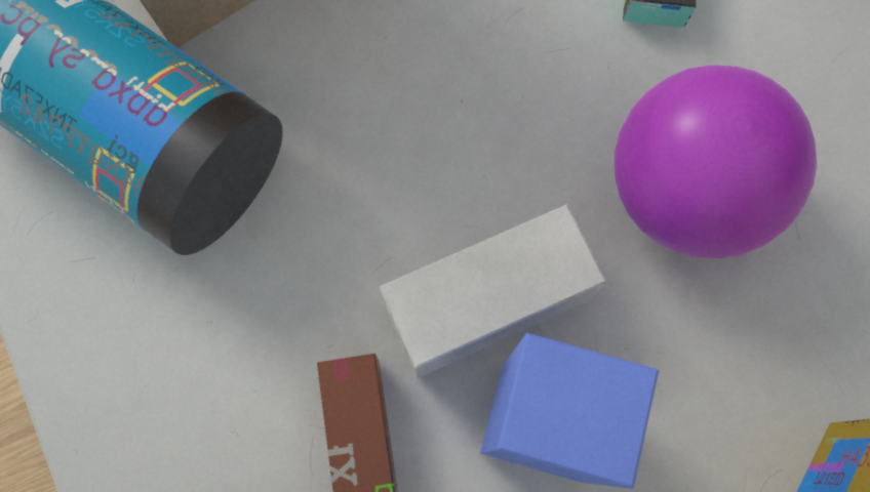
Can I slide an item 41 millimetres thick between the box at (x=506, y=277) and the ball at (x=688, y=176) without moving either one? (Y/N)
N.
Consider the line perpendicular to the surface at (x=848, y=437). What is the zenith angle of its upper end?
90 deg.
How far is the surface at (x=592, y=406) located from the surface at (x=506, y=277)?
74 millimetres.
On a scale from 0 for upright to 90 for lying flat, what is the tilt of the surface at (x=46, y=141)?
30 deg.
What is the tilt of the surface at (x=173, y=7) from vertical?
0 deg.
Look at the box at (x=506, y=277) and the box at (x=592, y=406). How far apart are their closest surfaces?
9 millimetres.
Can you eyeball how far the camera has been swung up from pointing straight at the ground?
14 deg.
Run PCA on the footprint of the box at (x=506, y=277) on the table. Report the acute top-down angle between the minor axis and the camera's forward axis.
24 deg.
